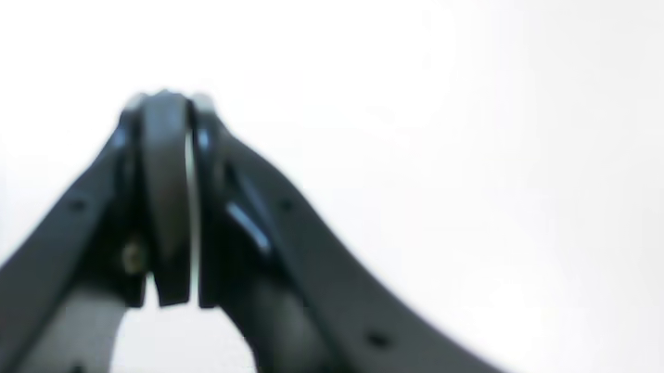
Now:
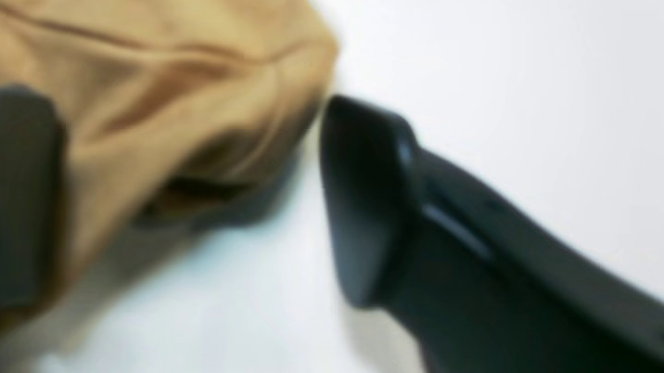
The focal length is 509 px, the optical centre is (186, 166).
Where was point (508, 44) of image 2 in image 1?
out of view
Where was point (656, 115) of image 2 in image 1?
out of view
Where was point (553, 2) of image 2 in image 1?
out of view
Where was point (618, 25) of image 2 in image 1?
out of view
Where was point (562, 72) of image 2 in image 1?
out of view
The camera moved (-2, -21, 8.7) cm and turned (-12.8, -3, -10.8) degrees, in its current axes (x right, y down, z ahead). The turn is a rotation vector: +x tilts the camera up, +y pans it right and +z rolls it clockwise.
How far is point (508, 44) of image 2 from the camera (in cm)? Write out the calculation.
In image 1: out of view, so can't triangulate
Depth ≈ 12.5 cm
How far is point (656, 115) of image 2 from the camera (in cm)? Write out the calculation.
In image 1: out of view, so can't triangulate
Depth ≈ 12.4 cm
